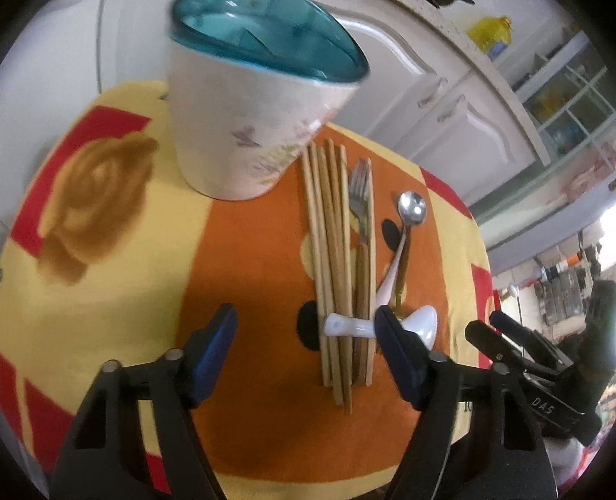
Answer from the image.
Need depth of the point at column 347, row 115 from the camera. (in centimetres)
52.1cm
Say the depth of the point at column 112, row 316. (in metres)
0.105m
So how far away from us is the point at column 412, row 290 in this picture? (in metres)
0.214m
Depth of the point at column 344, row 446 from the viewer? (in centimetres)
12.8cm
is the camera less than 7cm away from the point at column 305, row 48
No
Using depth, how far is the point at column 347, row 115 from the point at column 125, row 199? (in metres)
0.549m
